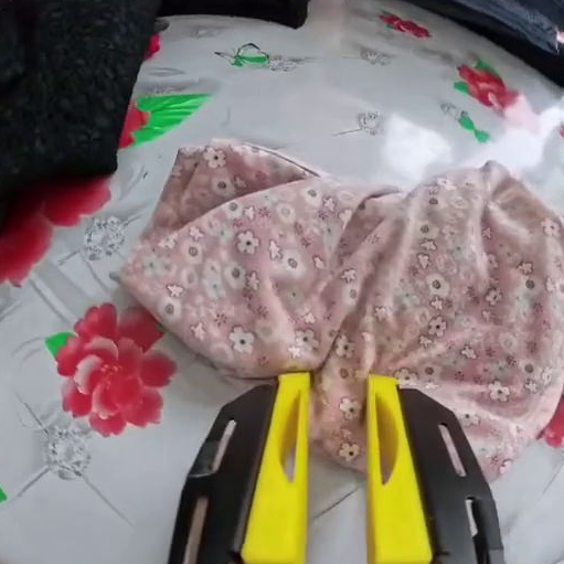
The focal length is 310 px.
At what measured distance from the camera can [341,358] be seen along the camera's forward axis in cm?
11.1

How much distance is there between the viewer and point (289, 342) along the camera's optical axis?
4.15 inches

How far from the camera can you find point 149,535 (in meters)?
0.080

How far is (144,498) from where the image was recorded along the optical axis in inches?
3.37

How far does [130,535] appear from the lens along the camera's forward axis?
0.258 feet

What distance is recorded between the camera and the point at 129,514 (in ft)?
0.270

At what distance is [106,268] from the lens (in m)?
0.127

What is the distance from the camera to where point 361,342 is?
0.112 metres

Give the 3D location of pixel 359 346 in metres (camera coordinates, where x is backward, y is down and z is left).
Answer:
(-0.112, 0.023, -0.029)

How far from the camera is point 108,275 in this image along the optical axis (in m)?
0.127
